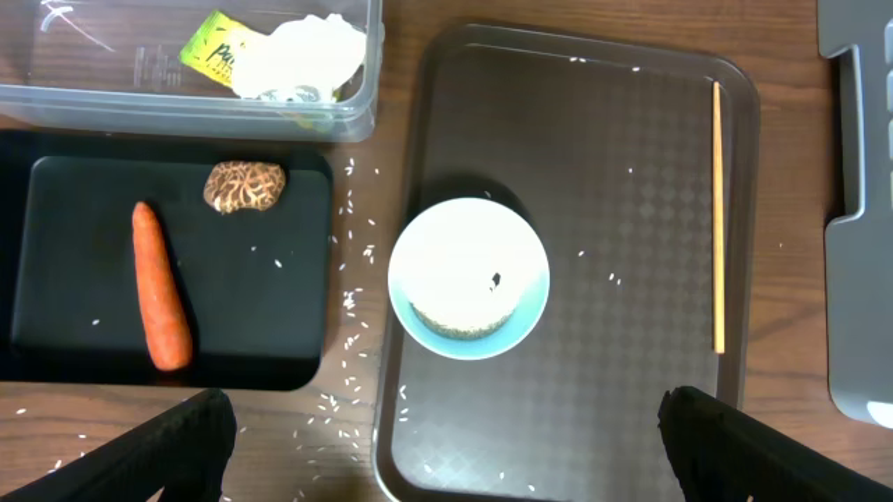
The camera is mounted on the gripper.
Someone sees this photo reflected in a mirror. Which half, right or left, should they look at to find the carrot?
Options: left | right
right
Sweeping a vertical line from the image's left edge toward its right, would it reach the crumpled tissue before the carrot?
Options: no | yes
no
